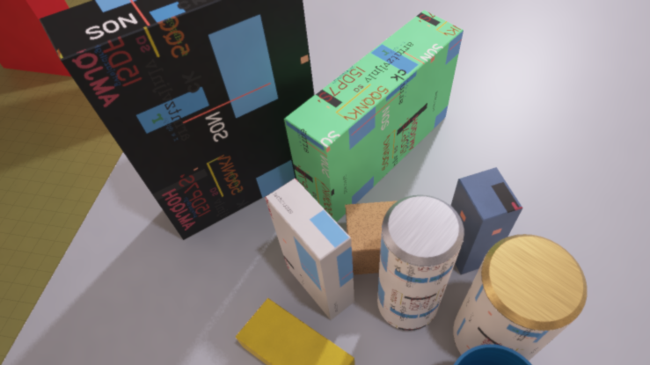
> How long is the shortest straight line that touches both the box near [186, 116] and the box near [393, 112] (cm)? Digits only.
1.2
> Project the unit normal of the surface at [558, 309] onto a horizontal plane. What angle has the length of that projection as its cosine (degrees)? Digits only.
90
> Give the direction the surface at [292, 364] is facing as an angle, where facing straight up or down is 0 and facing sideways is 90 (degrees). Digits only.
0
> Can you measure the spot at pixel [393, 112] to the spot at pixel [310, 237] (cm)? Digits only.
15.8
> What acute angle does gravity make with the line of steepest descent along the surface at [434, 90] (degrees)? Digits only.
0
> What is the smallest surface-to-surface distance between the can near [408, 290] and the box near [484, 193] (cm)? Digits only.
3.0
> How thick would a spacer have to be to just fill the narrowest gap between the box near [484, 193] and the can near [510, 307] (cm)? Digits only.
2.7
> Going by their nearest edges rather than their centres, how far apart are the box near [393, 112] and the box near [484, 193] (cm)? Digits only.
8.7
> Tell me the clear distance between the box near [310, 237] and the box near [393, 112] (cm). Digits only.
3.6
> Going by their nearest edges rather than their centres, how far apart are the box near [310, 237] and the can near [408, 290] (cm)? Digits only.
2.0
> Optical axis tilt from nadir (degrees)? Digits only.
36
